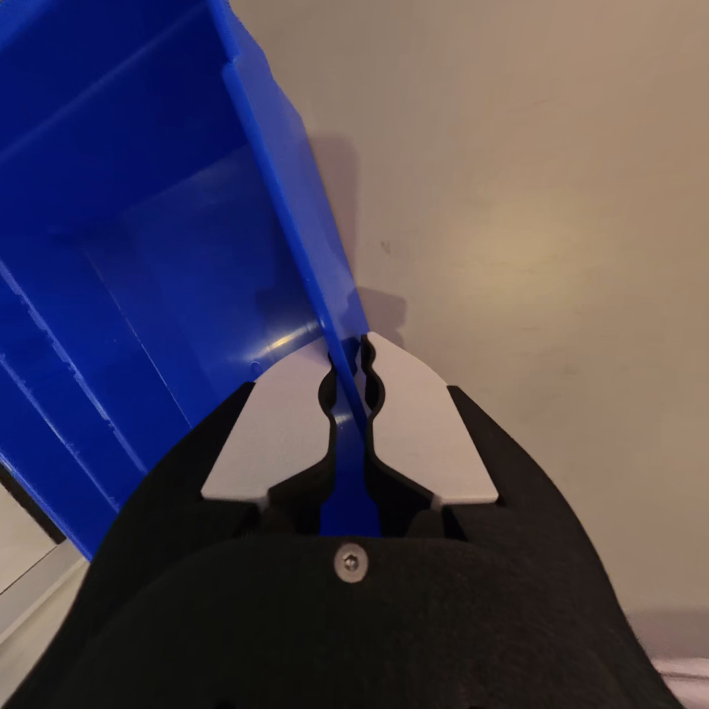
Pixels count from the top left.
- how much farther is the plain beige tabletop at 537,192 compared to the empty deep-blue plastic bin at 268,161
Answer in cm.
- Roughly 6.8 centimeters.
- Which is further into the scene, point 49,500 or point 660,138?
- Farther: point 49,500
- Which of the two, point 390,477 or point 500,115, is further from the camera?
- I think point 500,115.
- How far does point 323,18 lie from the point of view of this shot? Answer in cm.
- Roughly 14.5 centimeters.
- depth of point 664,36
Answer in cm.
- Approximately 12.5 centimeters.
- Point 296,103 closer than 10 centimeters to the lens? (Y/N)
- N
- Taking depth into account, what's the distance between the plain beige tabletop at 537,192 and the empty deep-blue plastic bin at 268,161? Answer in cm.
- Somewhere around 14.0 centimeters.
